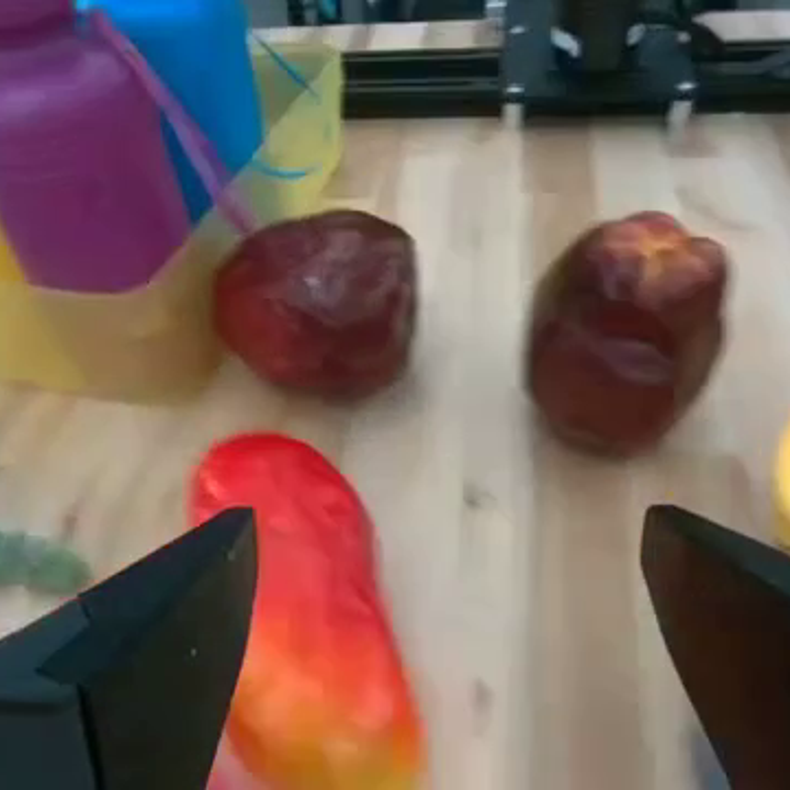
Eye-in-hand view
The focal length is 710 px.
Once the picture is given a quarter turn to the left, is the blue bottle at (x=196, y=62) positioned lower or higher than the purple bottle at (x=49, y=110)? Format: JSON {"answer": "higher"}
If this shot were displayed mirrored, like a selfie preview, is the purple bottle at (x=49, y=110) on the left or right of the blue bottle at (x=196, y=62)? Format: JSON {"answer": "right"}
